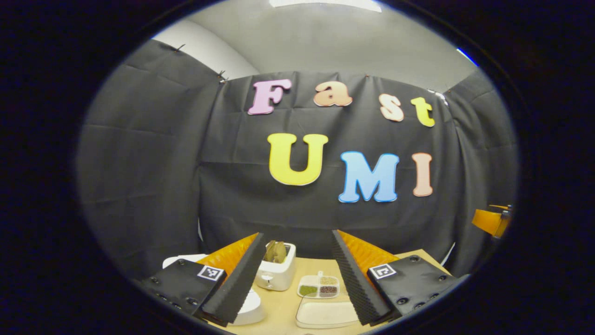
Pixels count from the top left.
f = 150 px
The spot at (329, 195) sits 79.9 centimeters from the camera.
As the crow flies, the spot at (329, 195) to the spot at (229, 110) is 96.3 centimeters.
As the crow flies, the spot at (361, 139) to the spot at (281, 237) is 82.4 centimeters.
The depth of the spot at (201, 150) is 91.4 centimeters.
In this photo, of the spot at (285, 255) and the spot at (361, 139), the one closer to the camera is the spot at (285, 255).
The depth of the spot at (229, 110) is 93.5 centimeters.
